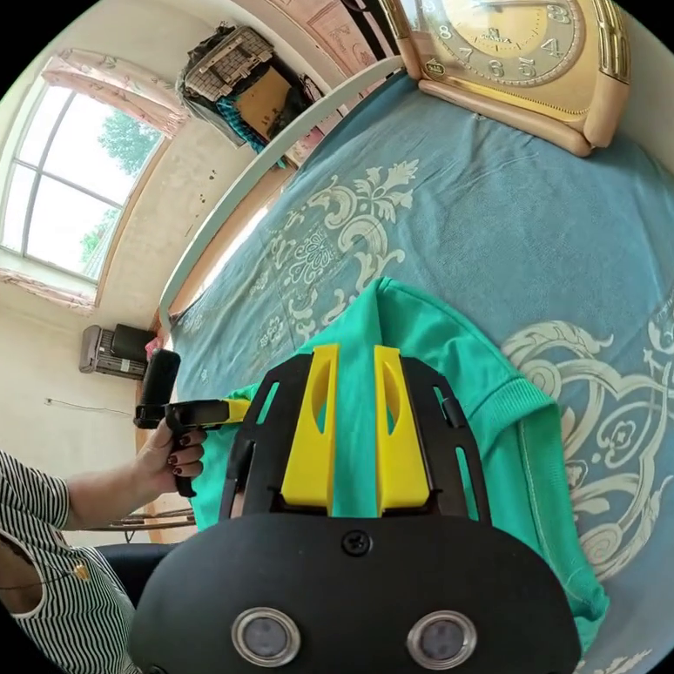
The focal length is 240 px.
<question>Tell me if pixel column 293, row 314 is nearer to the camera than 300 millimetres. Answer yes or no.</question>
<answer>No.</answer>
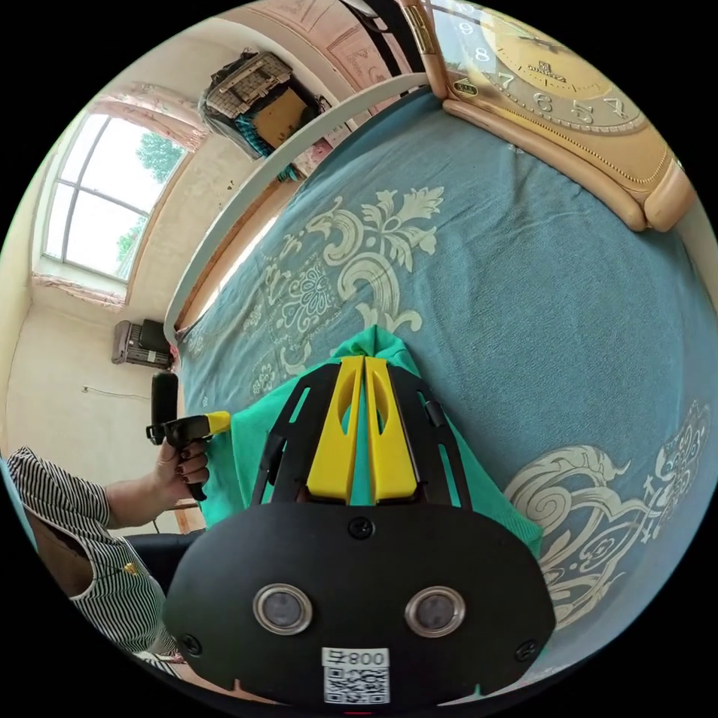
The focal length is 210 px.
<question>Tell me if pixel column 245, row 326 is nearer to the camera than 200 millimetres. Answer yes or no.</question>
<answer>No.</answer>
